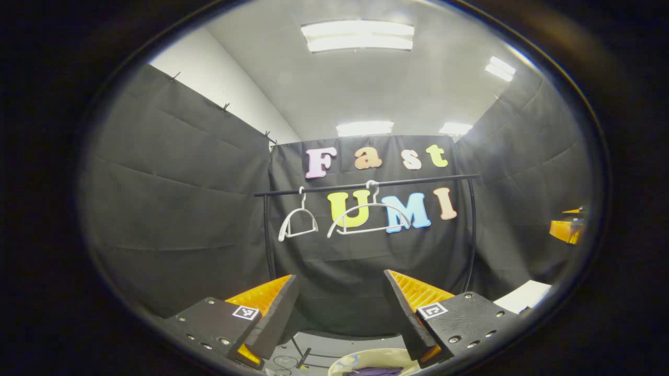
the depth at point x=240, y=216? Approximately 1.040 metres.
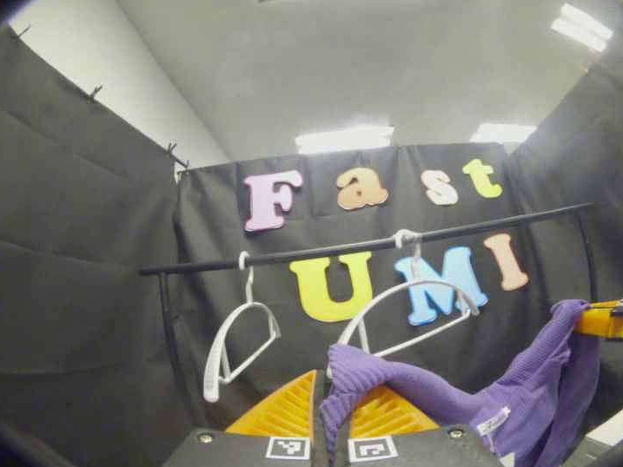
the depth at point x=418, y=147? Approximately 1.292 metres.
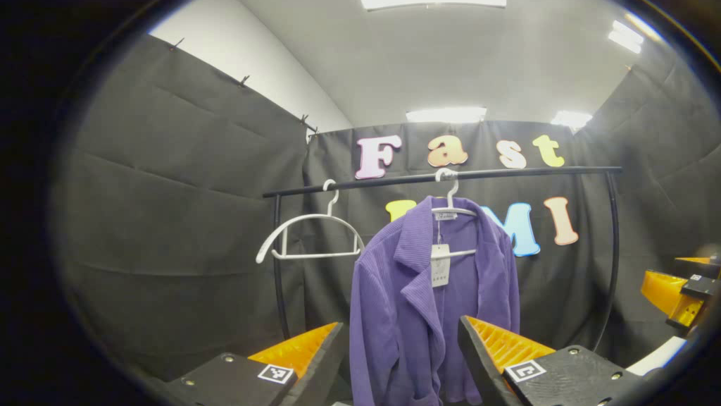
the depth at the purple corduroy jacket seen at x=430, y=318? Approximately 0.314 metres.
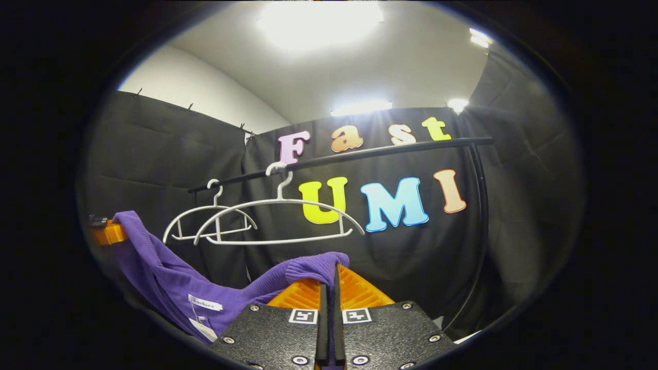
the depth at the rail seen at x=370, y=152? Approximately 0.283 metres.
